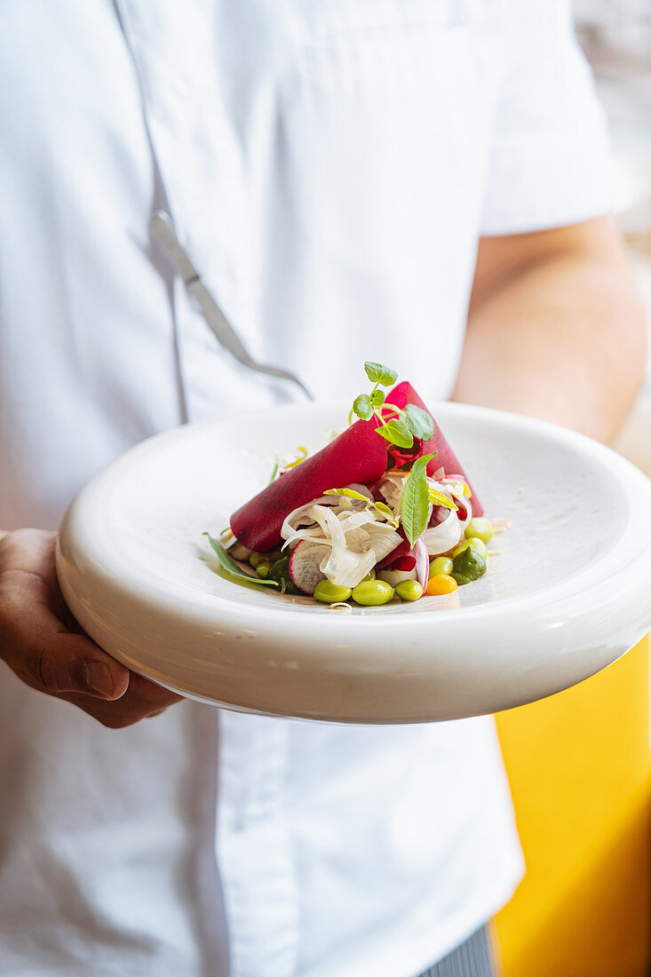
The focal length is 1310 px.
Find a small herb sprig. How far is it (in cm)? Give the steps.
Pixel: (395, 417)
Opposite edges: (363, 364), (421, 440)
Size in pixels = √((421 − 363)² + (440 − 364)²) = 96 px
True size ≈ 4.1 cm
Distance from the camera = focal length × true size ÷ size in pixels = 1310 × 4.1 ÷ 96 = 55.9 cm
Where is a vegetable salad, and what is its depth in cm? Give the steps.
Pixel: (365, 512)
Opposite edges: (222, 567), (464, 472)
Size in pixels = √((464 − 222)² + (567 − 472)²) = 260 px
True size ≈ 11.5 cm
Distance from the camera = focal length × true size ÷ size in pixels = 1310 × 11.5 ÷ 260 = 57.9 cm
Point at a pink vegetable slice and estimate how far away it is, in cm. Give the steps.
Pixel: (337, 472)
Opposite edges: (231, 528), (440, 430)
Size in pixels = √((440 − 231)² + (528 − 430)²) = 231 px
True size ≈ 10.4 cm
Distance from the camera = focal length × true size ÷ size in pixels = 1310 × 10.4 ÷ 231 = 59.0 cm
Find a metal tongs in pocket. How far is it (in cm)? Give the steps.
Pixel: (208, 302)
Opposite edges: (152, 218), (310, 400)
Size in pixels = √((310 − 152)² + (400 − 218)²) = 241 px
True size ≈ 12.1 cm
Distance from the camera = focal length × true size ÷ size in pixels = 1310 × 12.1 ÷ 241 = 65.8 cm
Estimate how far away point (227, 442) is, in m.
0.66
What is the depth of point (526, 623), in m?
0.49
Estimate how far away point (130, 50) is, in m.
0.63
